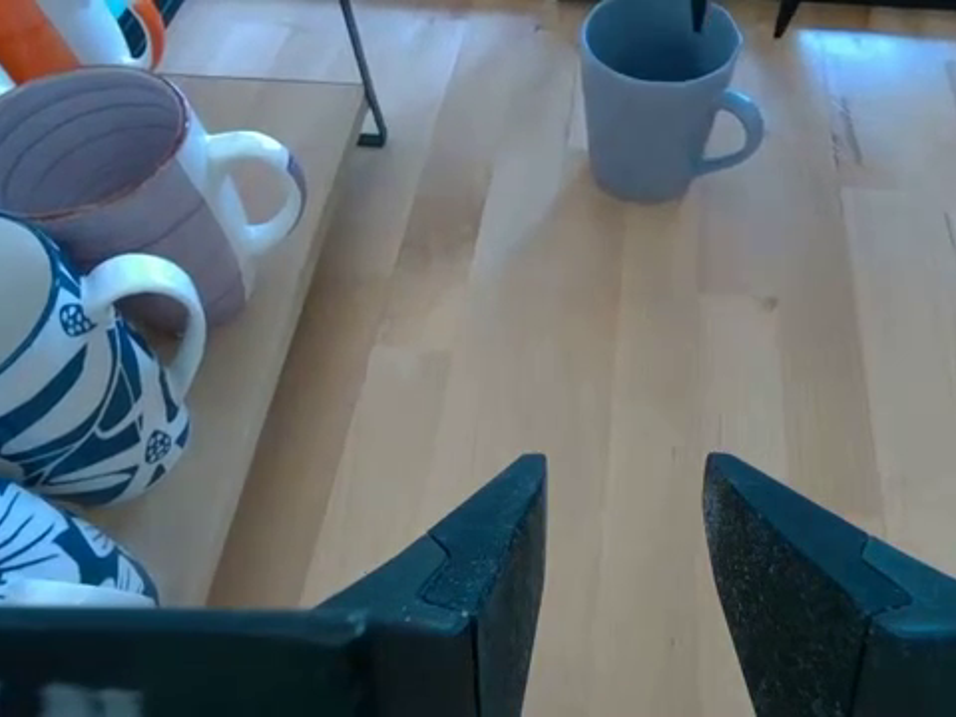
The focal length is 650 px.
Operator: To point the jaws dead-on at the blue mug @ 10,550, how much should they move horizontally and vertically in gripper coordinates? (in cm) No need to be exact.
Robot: 17 cm left, 5 cm down.
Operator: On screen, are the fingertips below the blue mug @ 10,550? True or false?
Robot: False.
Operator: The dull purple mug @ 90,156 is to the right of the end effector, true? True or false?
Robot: False.
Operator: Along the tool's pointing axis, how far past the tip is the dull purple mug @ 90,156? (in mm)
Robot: 201 mm.
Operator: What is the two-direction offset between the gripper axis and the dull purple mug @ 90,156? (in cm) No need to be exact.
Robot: 22 cm left, 5 cm up.
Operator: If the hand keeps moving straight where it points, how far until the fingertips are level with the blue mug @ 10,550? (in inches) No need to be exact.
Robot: 2 in.
